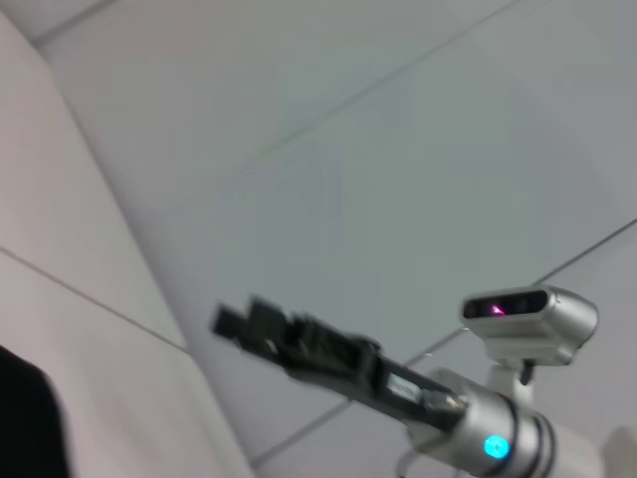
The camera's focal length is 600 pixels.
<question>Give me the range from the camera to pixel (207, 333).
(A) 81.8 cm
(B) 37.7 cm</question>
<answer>(A)</answer>
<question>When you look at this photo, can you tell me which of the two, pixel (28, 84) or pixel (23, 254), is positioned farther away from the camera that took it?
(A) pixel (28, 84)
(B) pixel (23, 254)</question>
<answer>(A)</answer>
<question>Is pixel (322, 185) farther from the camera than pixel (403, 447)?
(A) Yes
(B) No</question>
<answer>(A)</answer>
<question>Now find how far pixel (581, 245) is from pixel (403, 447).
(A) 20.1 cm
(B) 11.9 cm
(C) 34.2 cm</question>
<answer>(C)</answer>
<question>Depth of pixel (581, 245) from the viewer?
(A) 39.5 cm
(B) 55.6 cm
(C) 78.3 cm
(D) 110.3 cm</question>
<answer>(C)</answer>
